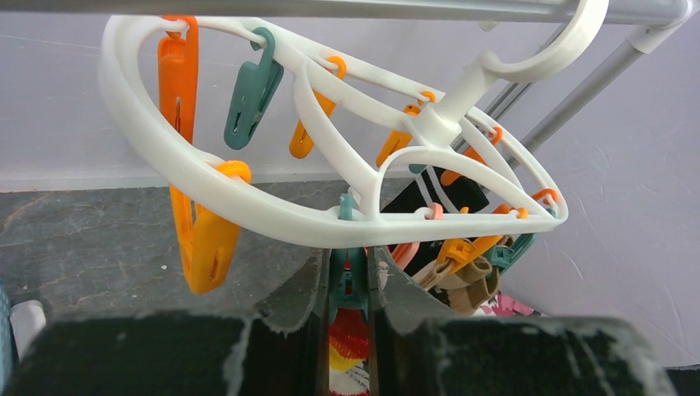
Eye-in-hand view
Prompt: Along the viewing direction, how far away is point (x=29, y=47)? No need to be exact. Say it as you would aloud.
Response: Forty centimetres.

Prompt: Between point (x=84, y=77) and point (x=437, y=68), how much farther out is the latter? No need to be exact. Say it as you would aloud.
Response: Twenty centimetres.

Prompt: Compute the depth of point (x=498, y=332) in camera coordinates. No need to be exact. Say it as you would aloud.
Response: Three centimetres.

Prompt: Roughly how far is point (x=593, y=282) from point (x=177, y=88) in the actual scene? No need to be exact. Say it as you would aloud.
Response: Seventy-five centimetres.

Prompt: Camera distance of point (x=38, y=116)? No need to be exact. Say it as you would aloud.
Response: Forty-six centimetres.

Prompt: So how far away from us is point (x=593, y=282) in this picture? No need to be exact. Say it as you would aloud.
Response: Sixty-six centimetres.

